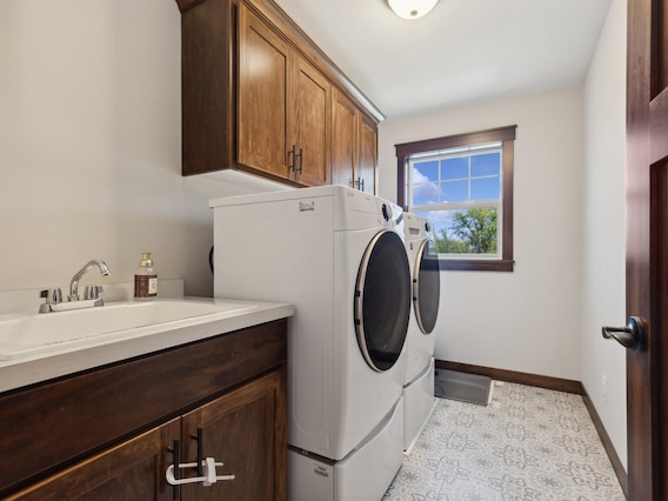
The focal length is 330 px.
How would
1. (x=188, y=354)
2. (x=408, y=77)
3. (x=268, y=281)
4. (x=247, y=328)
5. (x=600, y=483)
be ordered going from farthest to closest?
(x=408, y=77), (x=600, y=483), (x=268, y=281), (x=247, y=328), (x=188, y=354)

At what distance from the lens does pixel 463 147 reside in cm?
302

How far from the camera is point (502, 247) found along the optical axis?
2855 mm

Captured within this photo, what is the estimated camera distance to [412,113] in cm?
312

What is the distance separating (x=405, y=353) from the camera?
1.72 metres

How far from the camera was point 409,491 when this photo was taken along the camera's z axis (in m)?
1.51

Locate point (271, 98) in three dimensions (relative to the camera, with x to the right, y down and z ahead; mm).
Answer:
(-312, -757, 1666)

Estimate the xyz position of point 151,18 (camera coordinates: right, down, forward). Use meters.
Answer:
(-0.81, -1.04, 1.50)

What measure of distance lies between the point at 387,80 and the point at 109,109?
188 cm

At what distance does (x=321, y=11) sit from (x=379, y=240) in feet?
4.41

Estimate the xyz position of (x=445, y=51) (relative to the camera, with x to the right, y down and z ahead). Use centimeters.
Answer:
(71, -128, 213)

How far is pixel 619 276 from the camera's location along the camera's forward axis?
1607mm

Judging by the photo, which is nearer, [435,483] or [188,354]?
[188,354]

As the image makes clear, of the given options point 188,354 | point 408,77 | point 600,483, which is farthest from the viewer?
point 408,77

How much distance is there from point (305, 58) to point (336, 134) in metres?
0.49

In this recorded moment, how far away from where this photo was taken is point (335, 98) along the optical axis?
7.34ft

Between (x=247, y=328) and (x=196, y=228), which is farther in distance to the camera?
(x=196, y=228)

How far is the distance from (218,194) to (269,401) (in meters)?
1.17

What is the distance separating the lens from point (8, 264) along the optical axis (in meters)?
1.09

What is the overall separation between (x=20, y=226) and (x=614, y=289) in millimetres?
2539

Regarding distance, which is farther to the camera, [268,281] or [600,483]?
[600,483]

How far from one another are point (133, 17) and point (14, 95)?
628mm

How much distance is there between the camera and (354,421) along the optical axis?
3.85 feet
